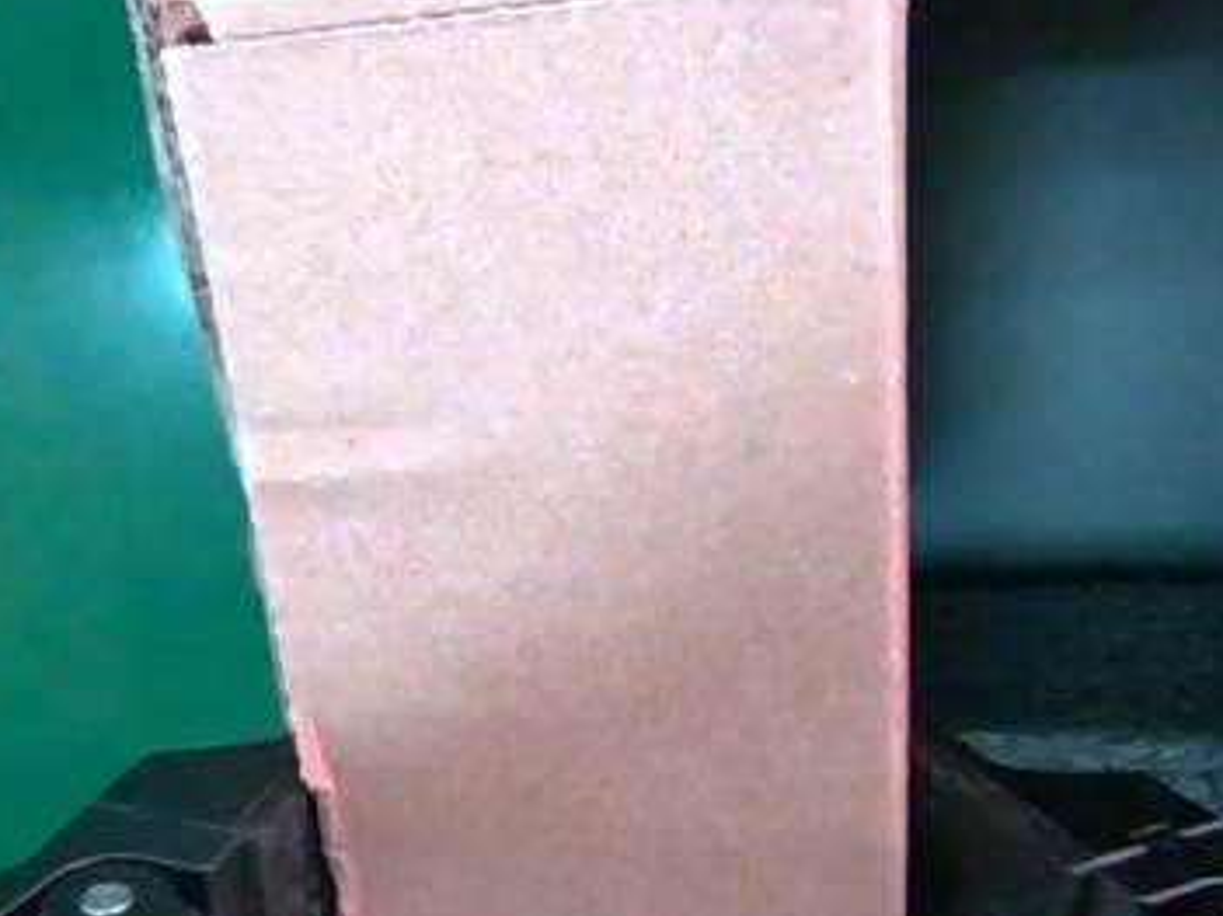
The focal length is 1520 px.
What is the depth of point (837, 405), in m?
0.118
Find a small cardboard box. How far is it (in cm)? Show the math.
Pixel: (580, 569)
Opposite edges: (287, 712), (906, 612)
Apparent span = sqrt((906 - 287)^2 + (712 - 612)^2) = 627 px
Actual span: about 5.4 cm
Distance = focal length * actual span / apparent span = 1520 * 5.4 / 627 = 13.1 cm
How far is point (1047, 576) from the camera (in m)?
0.424
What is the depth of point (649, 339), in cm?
11.9
